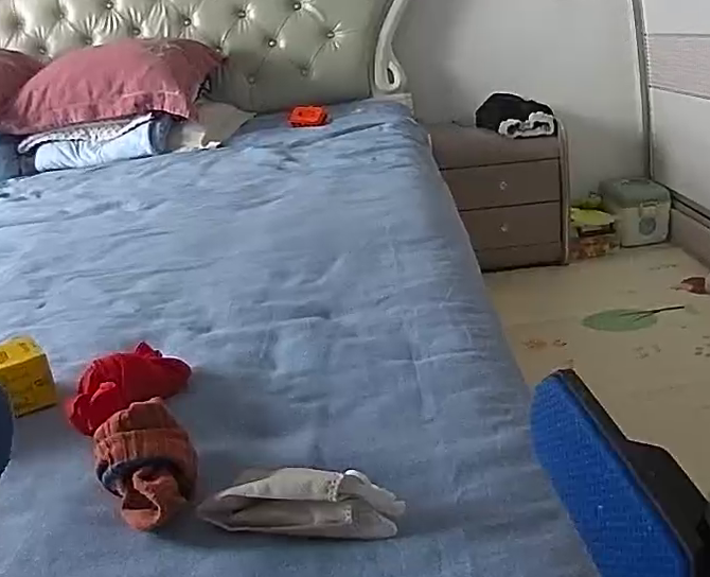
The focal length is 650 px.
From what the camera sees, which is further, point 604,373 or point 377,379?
point 604,373

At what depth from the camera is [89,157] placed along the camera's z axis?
167.4cm

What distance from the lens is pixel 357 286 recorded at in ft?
2.01

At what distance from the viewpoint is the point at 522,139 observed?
1.83m

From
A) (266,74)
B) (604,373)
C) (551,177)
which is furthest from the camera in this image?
(266,74)

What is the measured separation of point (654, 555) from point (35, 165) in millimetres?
1955

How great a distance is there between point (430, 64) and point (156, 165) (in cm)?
108.5

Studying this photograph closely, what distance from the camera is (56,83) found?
1659mm

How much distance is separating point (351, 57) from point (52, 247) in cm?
139.3

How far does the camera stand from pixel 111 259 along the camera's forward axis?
770 millimetres

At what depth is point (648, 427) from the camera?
1136 millimetres

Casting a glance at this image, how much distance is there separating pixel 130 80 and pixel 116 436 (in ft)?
5.08

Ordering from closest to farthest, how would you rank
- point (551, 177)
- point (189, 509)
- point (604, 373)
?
point (189, 509) → point (604, 373) → point (551, 177)

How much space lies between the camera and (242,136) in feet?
5.76

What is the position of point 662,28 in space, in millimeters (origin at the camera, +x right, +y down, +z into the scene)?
(1041, -804, 1849)

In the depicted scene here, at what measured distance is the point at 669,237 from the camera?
201.6cm

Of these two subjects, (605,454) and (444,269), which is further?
(444,269)

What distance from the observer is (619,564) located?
0.09 meters

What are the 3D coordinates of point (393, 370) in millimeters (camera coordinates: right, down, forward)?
(27, 57, 451)

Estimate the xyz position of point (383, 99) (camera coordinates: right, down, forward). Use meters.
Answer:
(0.098, -0.605, 2.042)

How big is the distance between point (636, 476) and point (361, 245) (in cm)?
64.1

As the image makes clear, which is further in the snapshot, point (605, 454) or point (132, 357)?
point (132, 357)

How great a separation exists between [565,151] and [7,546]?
6.041 ft
